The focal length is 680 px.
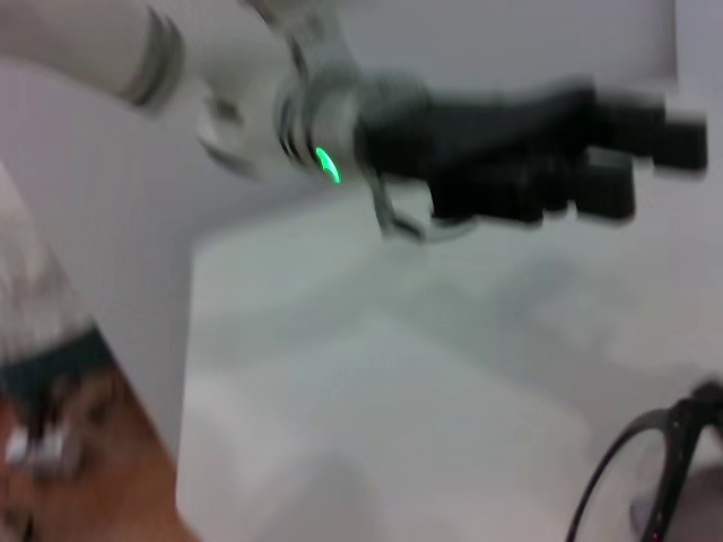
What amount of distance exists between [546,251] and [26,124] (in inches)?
19.93

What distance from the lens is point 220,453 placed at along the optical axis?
1.608 ft

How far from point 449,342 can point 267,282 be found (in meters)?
0.216

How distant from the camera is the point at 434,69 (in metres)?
0.707

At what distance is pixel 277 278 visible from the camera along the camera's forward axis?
0.666 meters

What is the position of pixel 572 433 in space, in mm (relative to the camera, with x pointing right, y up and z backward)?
(127, -100, -429)

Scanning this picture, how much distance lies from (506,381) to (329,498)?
0.146 metres

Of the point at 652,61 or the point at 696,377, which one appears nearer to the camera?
the point at 696,377

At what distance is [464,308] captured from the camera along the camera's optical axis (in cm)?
55.8

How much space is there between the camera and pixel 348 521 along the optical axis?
1.366 ft

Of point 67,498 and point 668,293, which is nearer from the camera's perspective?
point 668,293

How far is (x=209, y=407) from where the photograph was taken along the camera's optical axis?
53.4 cm

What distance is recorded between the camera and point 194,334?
62.1 cm

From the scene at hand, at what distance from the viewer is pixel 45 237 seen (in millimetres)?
727

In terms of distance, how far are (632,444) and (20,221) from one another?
1075 millimetres

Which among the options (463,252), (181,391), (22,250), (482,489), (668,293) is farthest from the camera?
(22,250)

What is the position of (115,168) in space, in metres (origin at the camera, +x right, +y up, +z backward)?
(-0.258, 0.106, -0.703)

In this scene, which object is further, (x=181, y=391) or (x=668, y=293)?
(x=181, y=391)

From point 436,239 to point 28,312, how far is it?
2.876 feet

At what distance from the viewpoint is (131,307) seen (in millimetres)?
783

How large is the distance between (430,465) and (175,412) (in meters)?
0.510

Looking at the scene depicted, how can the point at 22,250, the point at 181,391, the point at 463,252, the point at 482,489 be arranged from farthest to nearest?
the point at 22,250 → the point at 181,391 → the point at 463,252 → the point at 482,489

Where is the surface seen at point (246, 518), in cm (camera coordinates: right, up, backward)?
(-7.8, -15.6, -43.7)
